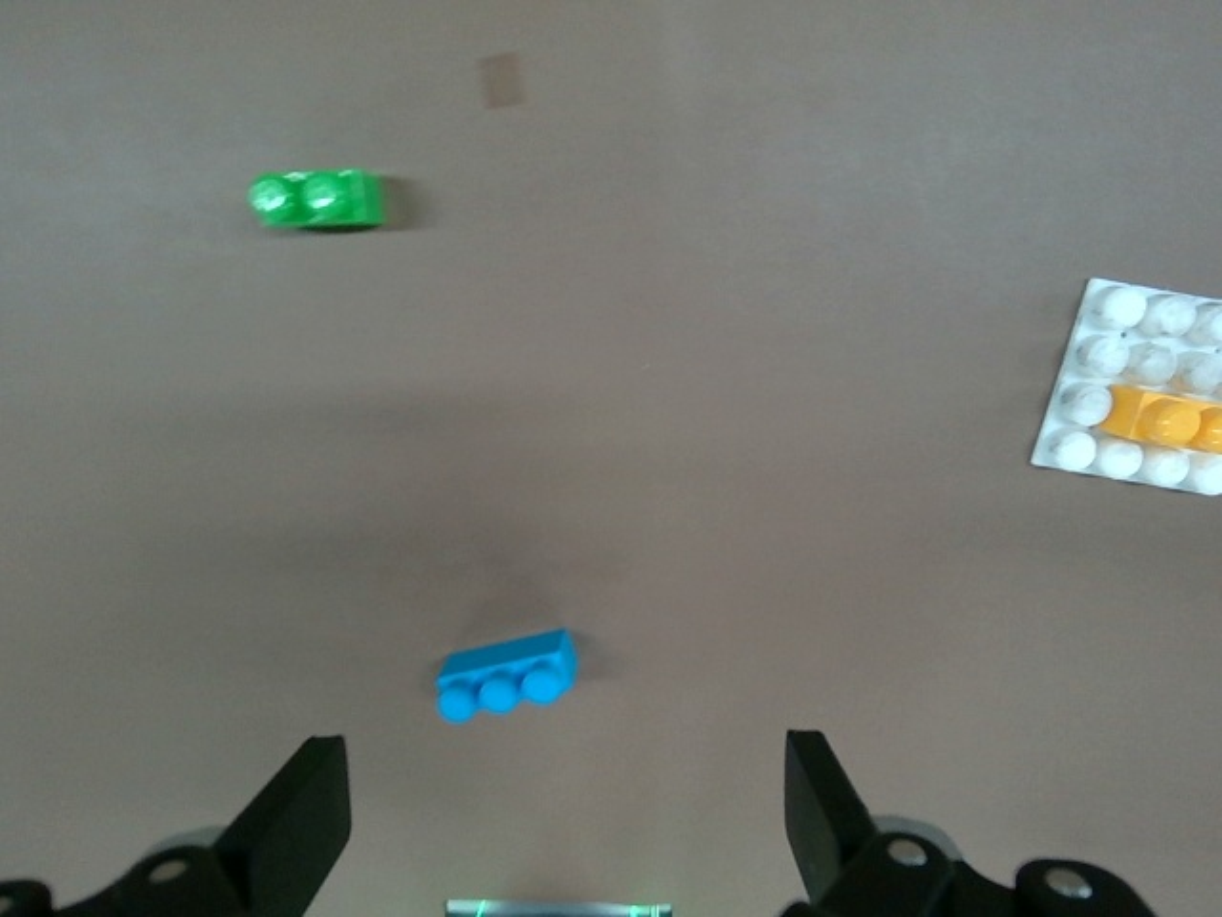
### Suppose the image is rotated so its left edge becomes the top edge. Would the yellow block seen at (1142, 415) be below or above the green brick seen at (287, 199)?
below

### If you're looking at the yellow block seen at (1142, 415) in the image and want to look at the green brick seen at (287, 199) next, which way do you shift your gaze, left or right?
left

